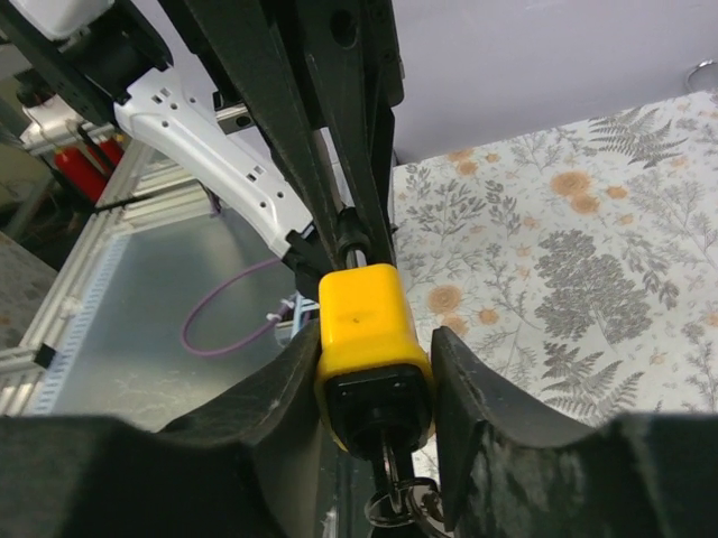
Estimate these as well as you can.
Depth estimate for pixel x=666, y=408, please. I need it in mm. about 391 mm
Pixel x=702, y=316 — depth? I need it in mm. about 428 mm
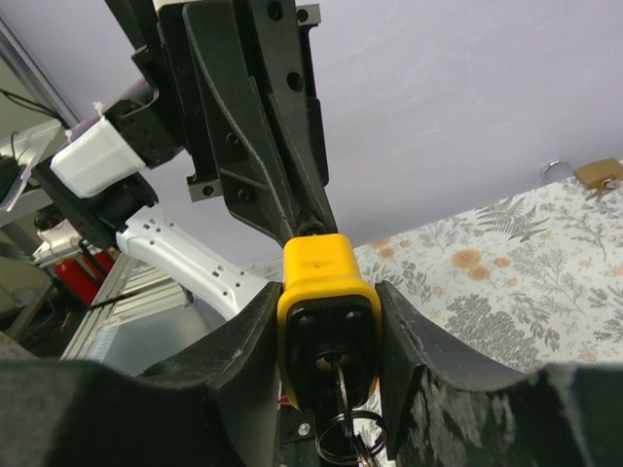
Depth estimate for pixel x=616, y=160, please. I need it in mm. about 670 mm
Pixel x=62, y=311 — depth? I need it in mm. about 2736 mm
